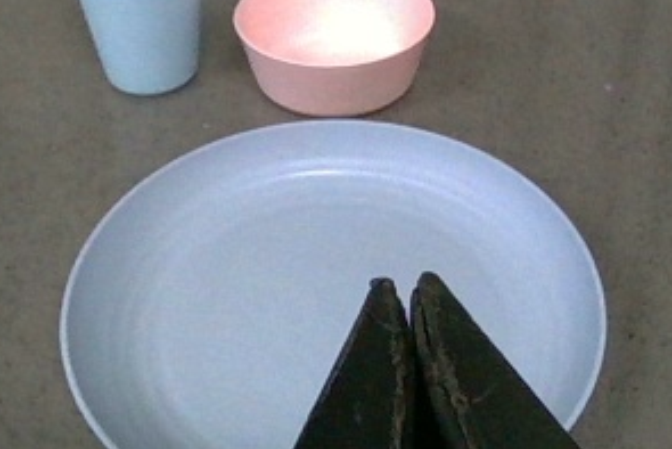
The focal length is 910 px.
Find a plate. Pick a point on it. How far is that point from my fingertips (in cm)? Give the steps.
Where the fingertips would meet: pixel (401, 301), depth ~ 10.0 cm
Plate: pixel (217, 290), depth ~ 41.3 cm
Forward = object depth - fingertip depth = 41.3 - 10.0 = 31.3 cm
Right of the fingertips ~ -5.9 cm
Down from the fingertips ~ 6.5 cm
Straight-line distance = sqrt(forward**2 + right**2 + down**2) = sqrt(31.3**2 + (-5.9)**2 + 6.5**2) = 32.5 cm
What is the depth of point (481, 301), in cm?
40.6
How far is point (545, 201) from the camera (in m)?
0.42
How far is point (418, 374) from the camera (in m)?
0.08
